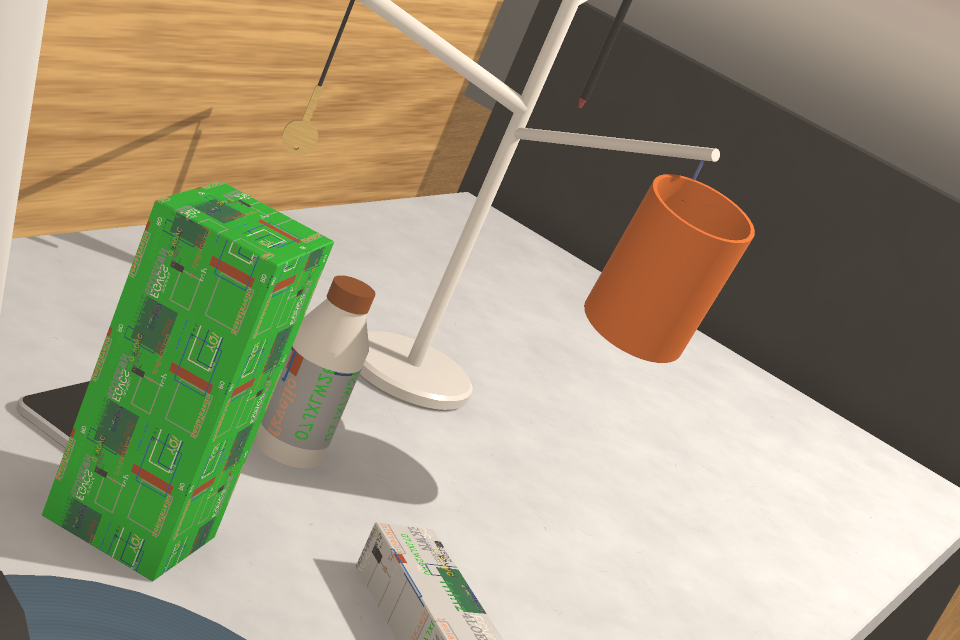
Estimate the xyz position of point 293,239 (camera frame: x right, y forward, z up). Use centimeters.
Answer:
(-10.2, 91.8, 4.4)

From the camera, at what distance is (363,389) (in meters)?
1.293

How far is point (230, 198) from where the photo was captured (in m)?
0.937

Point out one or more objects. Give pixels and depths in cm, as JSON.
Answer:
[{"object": "bottle", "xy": [318, 377], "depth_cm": 110.9}, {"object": "key", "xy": [302, 129], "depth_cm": 125.3}]

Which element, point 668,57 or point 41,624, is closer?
point 41,624

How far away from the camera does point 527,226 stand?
1.856 metres

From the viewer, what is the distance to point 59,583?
875 millimetres

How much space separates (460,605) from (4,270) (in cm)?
54.6

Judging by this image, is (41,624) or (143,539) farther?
(143,539)

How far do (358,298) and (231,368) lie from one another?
0.704 ft

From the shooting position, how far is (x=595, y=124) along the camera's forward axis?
5.906ft

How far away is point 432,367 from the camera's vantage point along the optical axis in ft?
4.430

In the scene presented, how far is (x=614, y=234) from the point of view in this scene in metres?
1.804

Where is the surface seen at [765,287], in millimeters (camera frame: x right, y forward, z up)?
(295, 1727, 34)

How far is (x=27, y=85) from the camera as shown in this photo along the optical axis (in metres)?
0.479

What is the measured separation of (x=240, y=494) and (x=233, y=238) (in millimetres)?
245

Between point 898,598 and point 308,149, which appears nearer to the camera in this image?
point 308,149

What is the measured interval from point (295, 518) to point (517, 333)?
50.6 cm
